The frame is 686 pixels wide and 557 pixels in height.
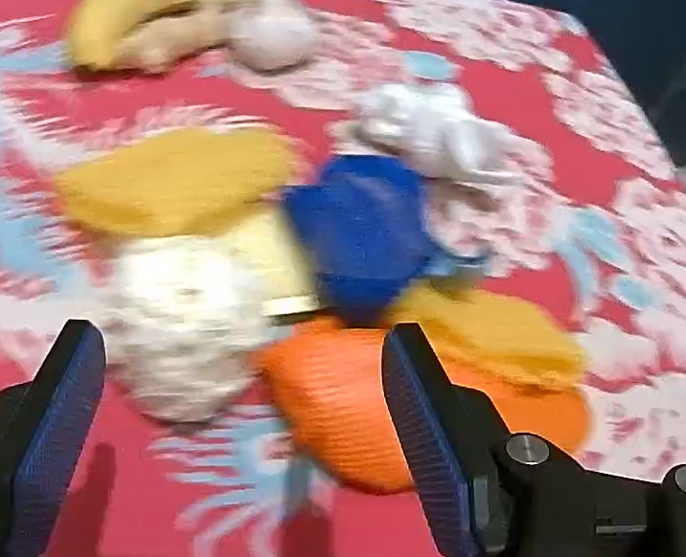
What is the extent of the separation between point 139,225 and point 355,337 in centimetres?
8.3

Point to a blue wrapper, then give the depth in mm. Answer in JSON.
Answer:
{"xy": [368, 234], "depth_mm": 212}

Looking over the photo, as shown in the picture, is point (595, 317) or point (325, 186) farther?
point (595, 317)

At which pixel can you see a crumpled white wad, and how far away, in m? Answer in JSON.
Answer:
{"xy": [181, 321], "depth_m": 0.170}

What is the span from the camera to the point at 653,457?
9.68 inches

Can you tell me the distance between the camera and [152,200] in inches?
7.45

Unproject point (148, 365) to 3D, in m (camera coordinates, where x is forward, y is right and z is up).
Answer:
(0.174, -0.058, -0.028)

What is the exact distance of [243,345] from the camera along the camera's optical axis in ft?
0.599

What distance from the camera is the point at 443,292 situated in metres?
0.234

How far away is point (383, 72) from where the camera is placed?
354 mm

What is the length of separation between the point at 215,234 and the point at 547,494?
6.90 inches

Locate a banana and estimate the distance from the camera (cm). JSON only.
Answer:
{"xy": [148, 0], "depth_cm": 31.0}

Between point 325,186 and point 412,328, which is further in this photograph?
point 325,186

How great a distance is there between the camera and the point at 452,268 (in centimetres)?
22.9

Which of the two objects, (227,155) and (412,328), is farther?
(227,155)

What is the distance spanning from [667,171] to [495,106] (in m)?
0.141

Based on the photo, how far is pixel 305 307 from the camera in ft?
0.722

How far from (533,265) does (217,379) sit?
17.8 cm

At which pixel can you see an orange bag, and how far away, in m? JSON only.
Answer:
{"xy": [349, 407], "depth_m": 0.192}

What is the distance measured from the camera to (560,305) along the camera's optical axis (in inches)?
11.13

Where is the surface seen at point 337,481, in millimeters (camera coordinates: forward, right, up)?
(210, 0, -75)
